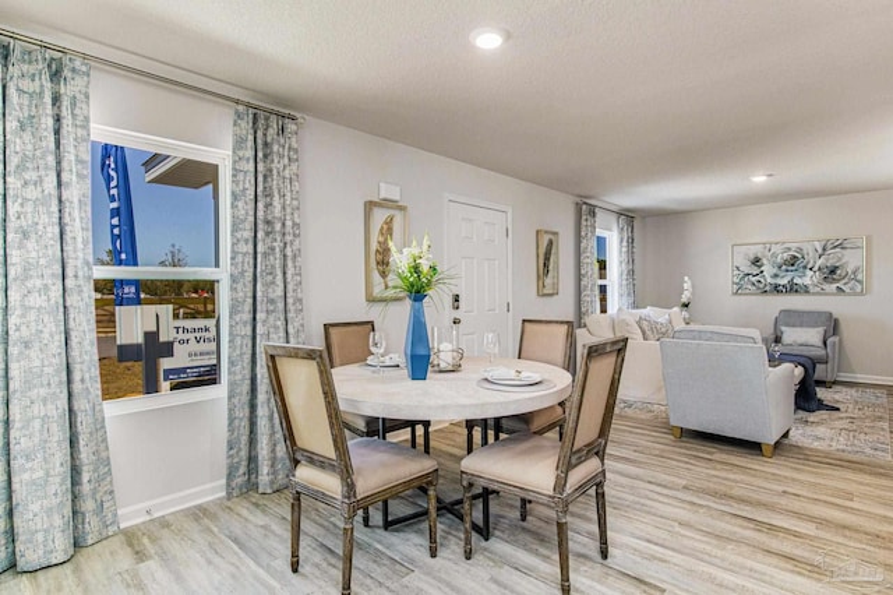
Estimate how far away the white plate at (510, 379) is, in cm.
222.3
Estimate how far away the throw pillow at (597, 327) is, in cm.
558.2
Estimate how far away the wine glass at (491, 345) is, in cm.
258.0
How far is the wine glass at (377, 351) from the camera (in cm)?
248.6
